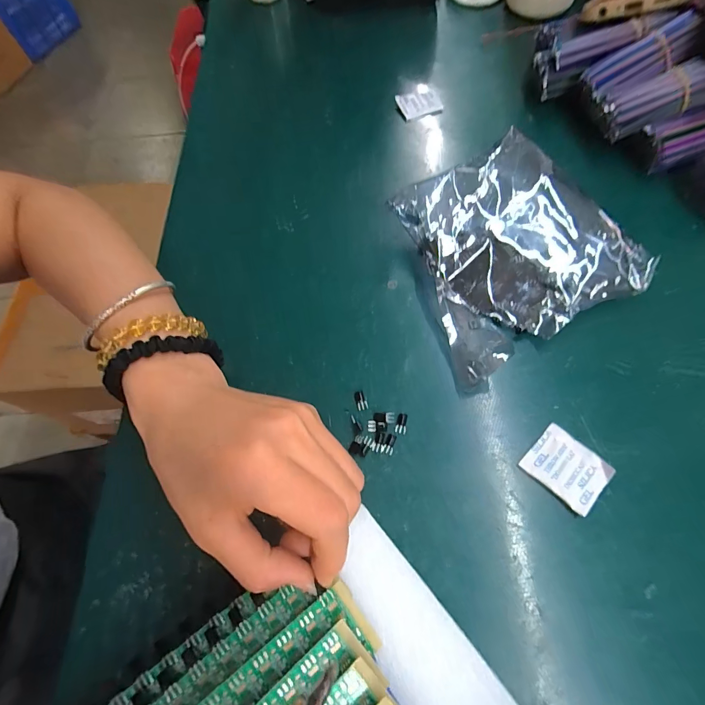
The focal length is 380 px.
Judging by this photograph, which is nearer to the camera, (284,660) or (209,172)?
(284,660)

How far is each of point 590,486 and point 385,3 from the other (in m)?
0.561

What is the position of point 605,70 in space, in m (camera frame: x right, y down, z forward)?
(0.213, -0.237, 0.322)

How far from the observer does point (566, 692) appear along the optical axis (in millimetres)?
176

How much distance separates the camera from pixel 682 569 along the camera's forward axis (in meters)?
0.193

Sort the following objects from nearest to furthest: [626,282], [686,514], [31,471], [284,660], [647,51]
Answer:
[284,660] < [686,514] < [626,282] < [647,51] < [31,471]

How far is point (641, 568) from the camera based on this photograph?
0.194m

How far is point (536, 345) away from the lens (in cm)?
25.1

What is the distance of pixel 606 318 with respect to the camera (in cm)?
25.6

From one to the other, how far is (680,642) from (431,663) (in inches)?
4.66

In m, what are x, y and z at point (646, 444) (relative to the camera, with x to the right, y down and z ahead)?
(0.172, 0.054, 0.224)

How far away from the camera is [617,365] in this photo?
24.4cm

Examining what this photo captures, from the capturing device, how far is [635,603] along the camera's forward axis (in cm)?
18.8

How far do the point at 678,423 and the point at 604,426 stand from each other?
43 mm

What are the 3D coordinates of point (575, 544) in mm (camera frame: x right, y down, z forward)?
(118, 102, 203)

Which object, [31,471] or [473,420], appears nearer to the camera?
[473,420]

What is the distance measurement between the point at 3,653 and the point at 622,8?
69.5 cm

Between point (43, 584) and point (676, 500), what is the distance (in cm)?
44.5

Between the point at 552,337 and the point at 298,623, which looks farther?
the point at 552,337

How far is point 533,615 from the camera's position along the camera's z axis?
0.189 metres

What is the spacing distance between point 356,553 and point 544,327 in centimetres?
18.3

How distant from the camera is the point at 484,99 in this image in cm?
38.0

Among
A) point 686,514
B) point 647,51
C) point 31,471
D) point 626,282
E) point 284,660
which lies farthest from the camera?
point 31,471
